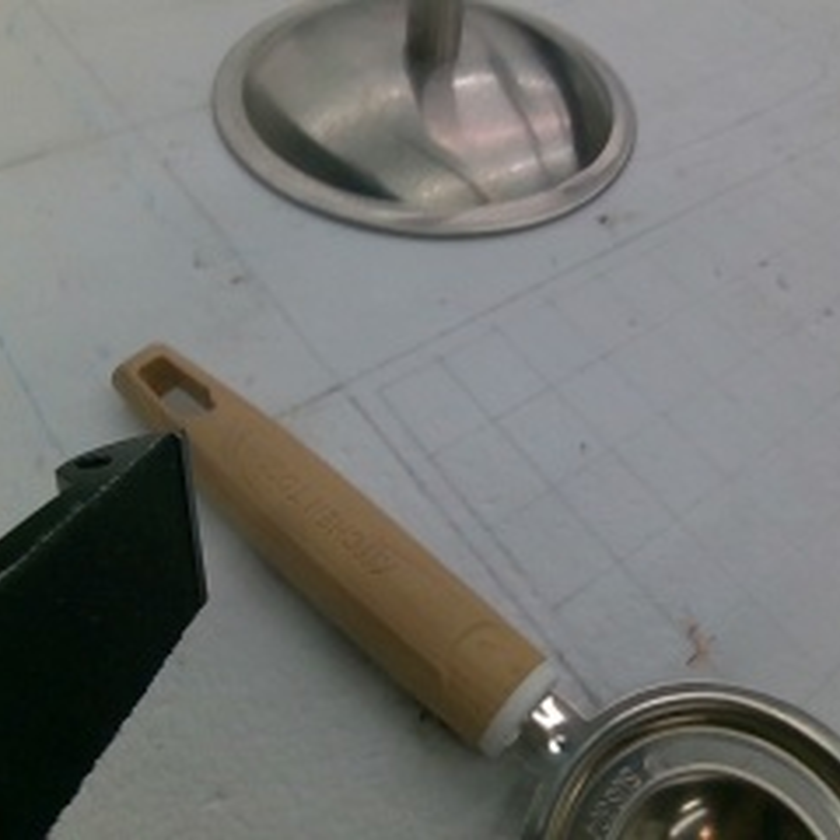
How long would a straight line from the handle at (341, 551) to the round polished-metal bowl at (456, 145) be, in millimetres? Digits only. 154
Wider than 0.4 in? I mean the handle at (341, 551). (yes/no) Yes
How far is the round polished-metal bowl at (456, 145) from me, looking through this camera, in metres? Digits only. 0.251
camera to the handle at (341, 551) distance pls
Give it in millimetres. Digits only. 152
